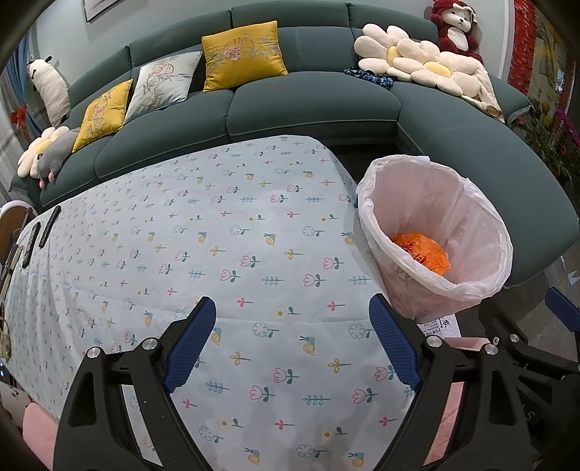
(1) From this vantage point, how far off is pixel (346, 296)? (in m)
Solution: 0.229 m
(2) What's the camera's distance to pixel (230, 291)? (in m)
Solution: 0.245 m
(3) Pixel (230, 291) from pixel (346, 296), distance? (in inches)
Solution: 5.1 in
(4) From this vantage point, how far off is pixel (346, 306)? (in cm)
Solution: 22.3 cm
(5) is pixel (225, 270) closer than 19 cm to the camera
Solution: Nope
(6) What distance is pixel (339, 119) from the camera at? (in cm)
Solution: 75.2 cm
